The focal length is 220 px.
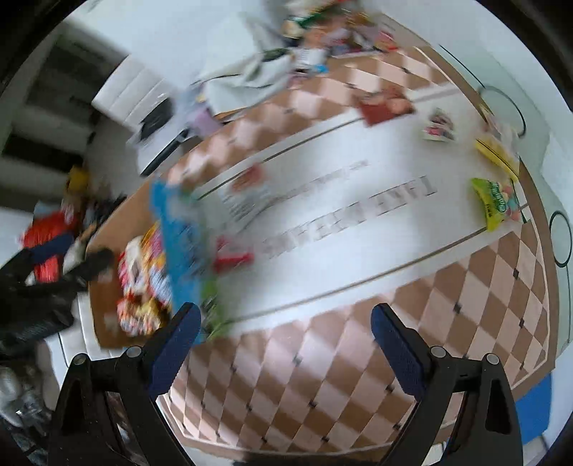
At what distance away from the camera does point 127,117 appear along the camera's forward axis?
2.918 ft

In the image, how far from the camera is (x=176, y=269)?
263 millimetres

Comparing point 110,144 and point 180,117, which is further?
point 110,144

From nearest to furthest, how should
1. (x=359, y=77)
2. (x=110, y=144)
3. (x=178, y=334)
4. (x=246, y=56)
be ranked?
(x=178, y=334) → (x=359, y=77) → (x=246, y=56) → (x=110, y=144)

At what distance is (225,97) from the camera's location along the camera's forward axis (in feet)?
2.312

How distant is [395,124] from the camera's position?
267mm

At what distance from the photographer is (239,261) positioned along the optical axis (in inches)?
13.12

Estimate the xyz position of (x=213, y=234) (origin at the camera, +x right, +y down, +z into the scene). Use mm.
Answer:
(-119, -17, 357)

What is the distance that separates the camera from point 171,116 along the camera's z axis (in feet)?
2.904

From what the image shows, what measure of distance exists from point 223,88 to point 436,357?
0.955 meters

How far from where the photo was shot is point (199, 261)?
31.8cm

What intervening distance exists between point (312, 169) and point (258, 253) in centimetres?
14.7

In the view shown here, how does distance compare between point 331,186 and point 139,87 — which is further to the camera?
point 139,87

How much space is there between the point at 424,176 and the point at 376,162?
0.072 m

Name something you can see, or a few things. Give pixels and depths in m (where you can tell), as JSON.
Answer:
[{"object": "red packet", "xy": [385, 105], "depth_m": 0.262}, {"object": "box", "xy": [115, 232], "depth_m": 0.376}, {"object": "small white packet", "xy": [438, 127], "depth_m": 0.228}, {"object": "yellow packet", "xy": [496, 152]}, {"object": "green-yellow packet", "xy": [496, 202]}, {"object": "table", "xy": [358, 358], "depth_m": 0.259}]

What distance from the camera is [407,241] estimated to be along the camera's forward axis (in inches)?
9.97

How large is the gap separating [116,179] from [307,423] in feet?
8.490

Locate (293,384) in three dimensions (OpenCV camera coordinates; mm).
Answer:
(13, 210, 286)
